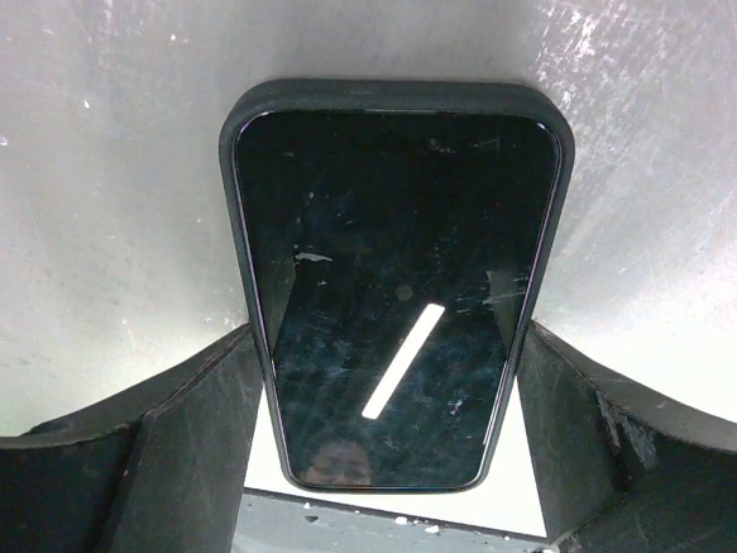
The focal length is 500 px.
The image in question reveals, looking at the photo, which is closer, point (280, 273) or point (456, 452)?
point (280, 273)

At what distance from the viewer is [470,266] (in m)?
0.12

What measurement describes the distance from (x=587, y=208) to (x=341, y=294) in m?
0.07

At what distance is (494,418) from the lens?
0.517 feet

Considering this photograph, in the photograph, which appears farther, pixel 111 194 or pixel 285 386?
pixel 285 386

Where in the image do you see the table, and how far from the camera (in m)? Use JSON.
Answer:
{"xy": [76, 219], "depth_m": 0.127}

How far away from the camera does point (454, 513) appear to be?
0.23 metres

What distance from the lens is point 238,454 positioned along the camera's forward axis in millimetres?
122

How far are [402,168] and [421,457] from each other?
0.11m

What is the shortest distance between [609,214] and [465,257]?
42 mm

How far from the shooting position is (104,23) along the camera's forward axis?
0.10 metres

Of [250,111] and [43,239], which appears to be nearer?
[250,111]

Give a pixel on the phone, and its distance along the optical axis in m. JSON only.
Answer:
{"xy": [397, 258], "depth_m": 0.119}

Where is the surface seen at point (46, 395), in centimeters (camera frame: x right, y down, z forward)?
(-11.0, 4.1, 17.2)

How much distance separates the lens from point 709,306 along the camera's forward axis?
0.14 meters

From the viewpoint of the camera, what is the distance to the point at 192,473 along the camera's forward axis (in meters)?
0.10

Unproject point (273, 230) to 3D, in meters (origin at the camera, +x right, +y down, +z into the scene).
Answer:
(-0.022, -0.010, 0.114)

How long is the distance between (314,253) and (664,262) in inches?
3.84

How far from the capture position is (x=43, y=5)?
96mm
